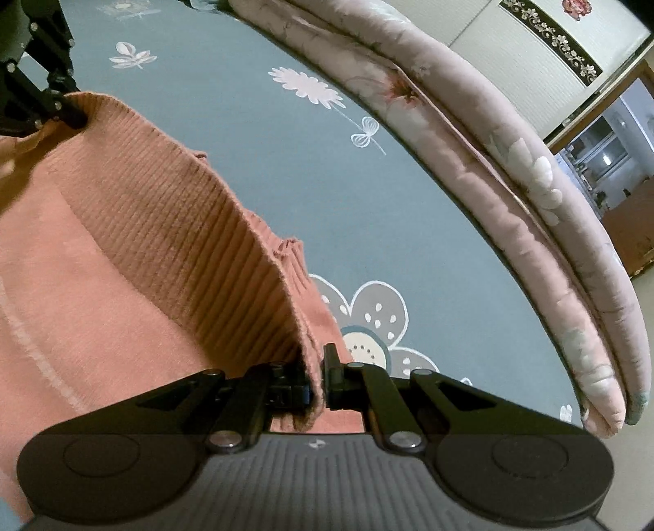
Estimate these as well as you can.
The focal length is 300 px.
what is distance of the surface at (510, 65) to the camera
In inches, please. 47.0 inches or so.
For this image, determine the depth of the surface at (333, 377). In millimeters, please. The depth is 97 millimeters.
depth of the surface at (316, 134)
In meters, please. The depth is 0.384 meters.
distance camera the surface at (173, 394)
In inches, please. It's about 2.8 inches away.
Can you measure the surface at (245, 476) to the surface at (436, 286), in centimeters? I get 34.1 centimeters.
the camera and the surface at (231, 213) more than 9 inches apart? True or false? False.
